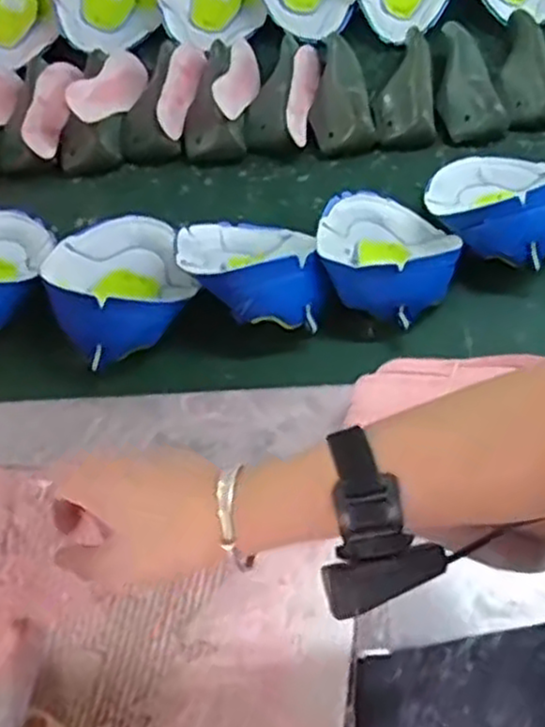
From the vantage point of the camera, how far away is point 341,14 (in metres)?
1.062

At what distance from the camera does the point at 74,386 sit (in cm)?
79.6

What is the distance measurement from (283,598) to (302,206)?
47.9cm

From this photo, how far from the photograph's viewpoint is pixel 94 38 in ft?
3.565

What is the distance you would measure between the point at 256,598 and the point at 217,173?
0.547 meters

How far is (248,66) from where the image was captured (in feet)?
3.292

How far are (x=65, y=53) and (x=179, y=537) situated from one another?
87.7 cm

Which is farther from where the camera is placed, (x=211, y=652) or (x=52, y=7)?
(x=52, y=7)

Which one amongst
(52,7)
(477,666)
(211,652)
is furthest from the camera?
(52,7)

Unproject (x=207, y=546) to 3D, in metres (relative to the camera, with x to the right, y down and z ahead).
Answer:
(-0.035, 0.100, 0.423)

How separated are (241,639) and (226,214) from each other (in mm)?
514

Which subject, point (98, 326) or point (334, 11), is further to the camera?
point (334, 11)

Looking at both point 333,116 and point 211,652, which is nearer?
point 211,652

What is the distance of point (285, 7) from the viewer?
1.081m

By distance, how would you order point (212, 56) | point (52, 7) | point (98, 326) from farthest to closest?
point (52, 7)
point (212, 56)
point (98, 326)

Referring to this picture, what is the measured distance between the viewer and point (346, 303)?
746 millimetres

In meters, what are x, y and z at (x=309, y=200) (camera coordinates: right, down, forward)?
(0.045, -0.201, 0.913)

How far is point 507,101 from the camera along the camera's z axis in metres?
0.935

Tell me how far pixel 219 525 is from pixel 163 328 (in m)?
0.369

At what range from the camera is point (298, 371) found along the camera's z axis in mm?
784

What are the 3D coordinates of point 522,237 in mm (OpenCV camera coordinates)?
(255, -129, 742)

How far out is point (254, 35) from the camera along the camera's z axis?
3.504ft

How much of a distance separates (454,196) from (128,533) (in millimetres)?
596
